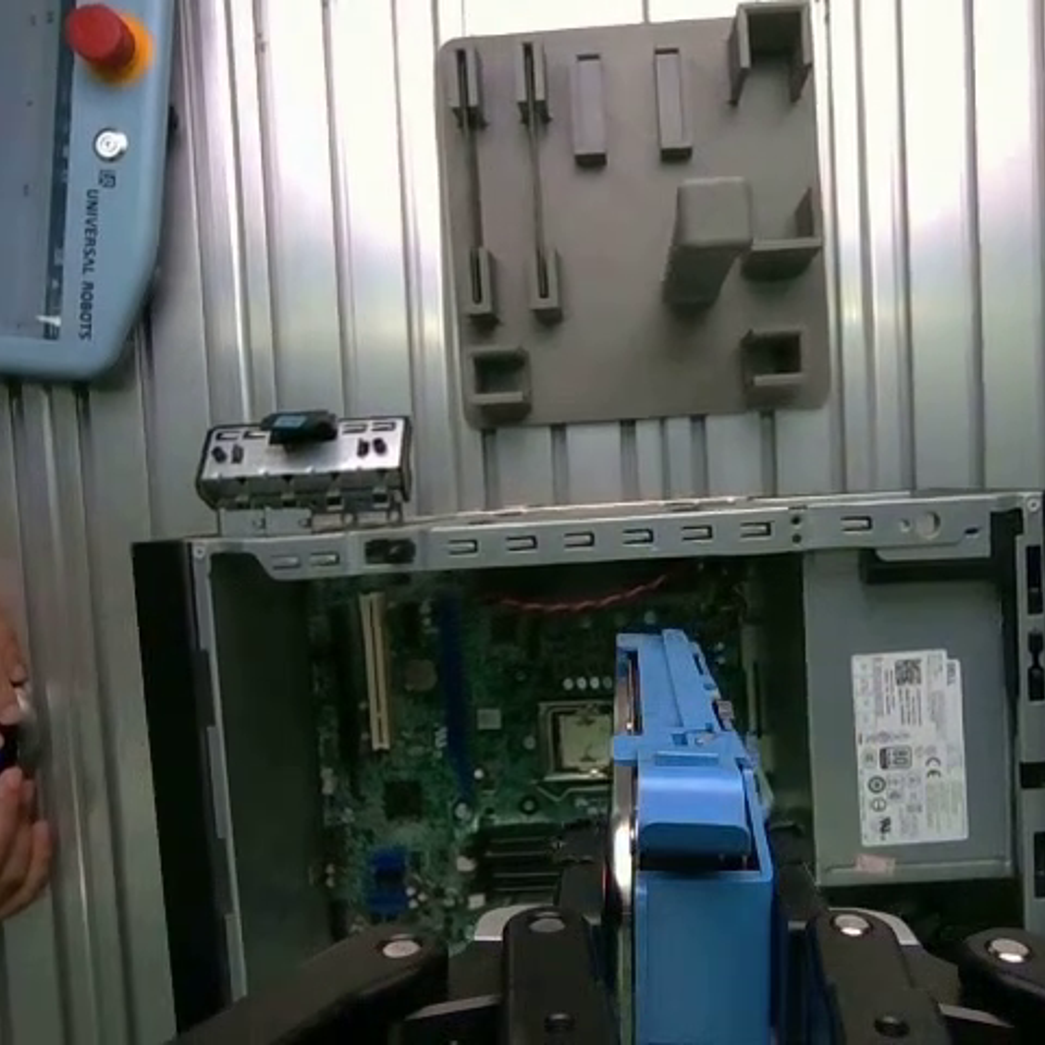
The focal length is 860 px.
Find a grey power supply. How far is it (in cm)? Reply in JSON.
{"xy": [911, 741], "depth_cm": 34.0}
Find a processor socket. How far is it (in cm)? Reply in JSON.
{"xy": [578, 741], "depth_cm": 48.2}
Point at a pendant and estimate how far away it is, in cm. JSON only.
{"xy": [25, 175], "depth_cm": 46.0}
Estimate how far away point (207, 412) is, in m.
0.499
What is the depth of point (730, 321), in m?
0.482
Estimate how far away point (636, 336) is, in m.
0.484
